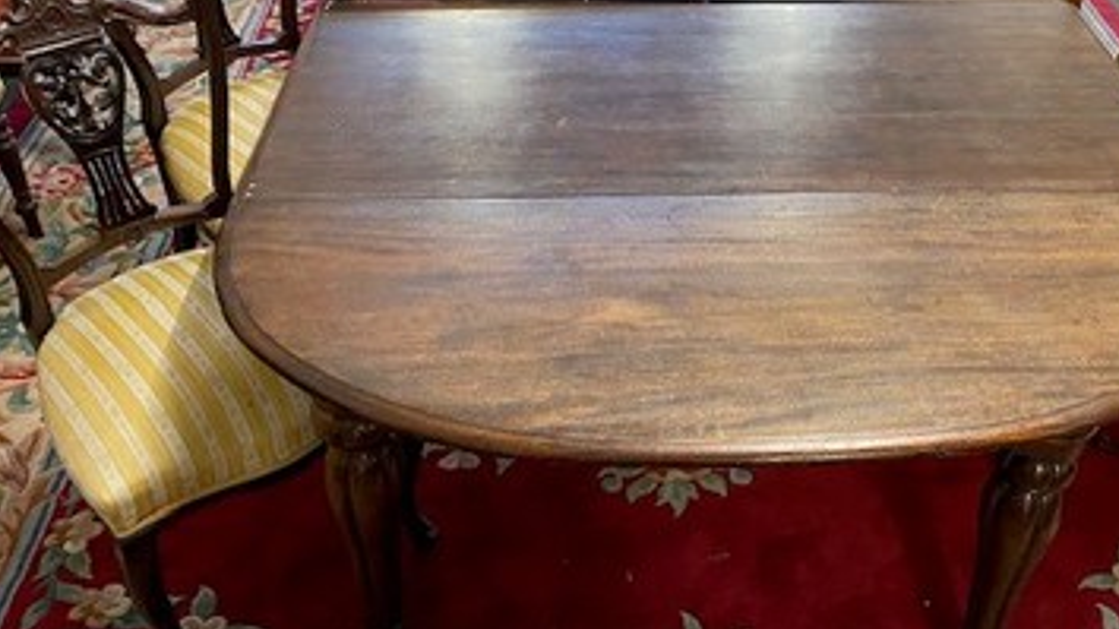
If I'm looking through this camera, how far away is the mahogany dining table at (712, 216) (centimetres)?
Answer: 198.7 centimetres.
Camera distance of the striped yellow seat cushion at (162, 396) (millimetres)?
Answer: 2025 millimetres.
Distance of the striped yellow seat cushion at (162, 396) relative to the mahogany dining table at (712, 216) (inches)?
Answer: 30.9 inches.
